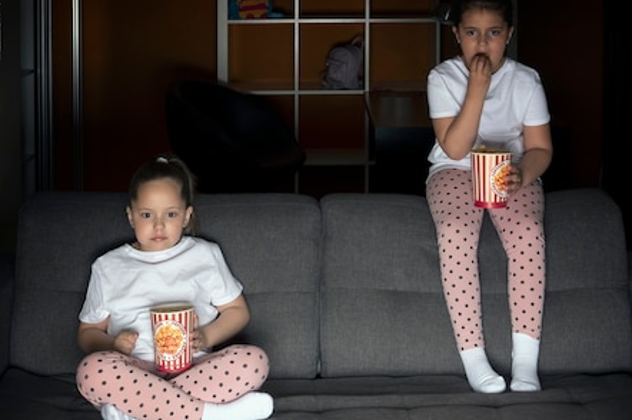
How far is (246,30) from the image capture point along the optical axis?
7725 mm

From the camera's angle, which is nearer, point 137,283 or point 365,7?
point 137,283

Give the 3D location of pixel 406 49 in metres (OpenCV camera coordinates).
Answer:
(0.52, -0.91, 7.67)

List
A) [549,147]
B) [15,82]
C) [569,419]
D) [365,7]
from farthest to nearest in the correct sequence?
[365,7], [15,82], [549,147], [569,419]

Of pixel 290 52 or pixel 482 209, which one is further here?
pixel 290 52

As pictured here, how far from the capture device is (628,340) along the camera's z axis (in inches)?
131

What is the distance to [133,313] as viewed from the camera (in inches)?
124

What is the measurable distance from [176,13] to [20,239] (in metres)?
4.62

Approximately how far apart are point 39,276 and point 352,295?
30.6 inches

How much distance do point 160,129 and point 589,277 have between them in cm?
489

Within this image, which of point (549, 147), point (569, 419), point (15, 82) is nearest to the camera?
point (569, 419)

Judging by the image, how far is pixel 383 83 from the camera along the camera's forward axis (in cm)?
749

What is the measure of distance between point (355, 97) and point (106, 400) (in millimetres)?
4886

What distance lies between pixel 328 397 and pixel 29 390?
0.70 m

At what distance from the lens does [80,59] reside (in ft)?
22.8

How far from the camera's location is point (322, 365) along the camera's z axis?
11.0 ft

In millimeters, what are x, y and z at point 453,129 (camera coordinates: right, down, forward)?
(360, -211, 3512)

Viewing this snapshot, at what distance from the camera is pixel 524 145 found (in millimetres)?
3641

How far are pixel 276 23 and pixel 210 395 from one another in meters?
4.85

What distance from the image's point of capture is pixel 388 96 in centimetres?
636

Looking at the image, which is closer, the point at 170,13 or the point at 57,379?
the point at 57,379

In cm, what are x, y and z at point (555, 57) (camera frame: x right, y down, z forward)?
(123, -78, 690)

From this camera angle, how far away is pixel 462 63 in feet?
12.1
